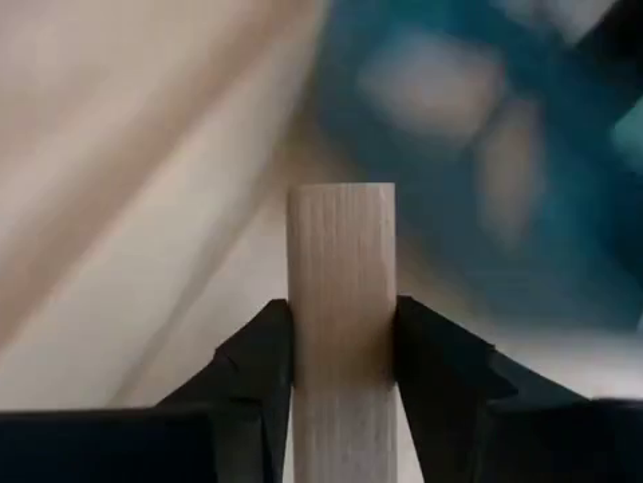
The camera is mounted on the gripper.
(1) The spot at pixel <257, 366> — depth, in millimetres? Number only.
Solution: 69
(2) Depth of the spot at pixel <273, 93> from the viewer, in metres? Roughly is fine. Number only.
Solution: 0.21
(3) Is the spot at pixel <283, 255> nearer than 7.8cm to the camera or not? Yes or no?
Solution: No
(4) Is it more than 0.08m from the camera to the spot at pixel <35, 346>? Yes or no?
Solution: Yes
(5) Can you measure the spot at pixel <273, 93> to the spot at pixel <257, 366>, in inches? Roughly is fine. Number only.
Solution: 7
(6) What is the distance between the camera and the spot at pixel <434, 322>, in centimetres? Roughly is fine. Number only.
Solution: 9
